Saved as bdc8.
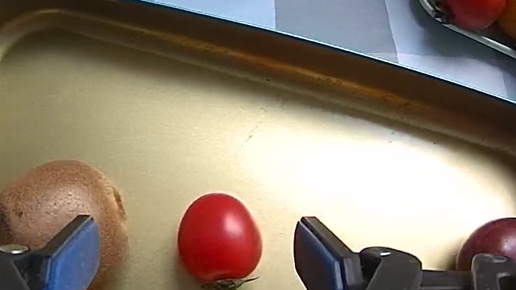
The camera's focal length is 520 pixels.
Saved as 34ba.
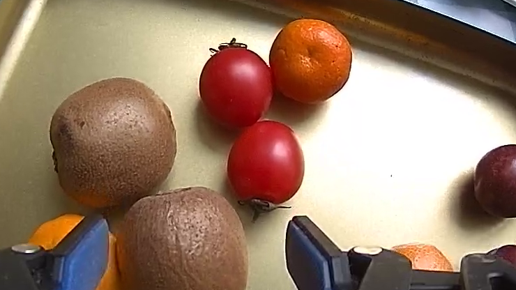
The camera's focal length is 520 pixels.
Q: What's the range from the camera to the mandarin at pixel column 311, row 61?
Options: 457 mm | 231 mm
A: 231 mm
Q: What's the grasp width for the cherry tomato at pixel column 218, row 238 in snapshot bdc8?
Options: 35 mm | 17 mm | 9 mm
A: 35 mm
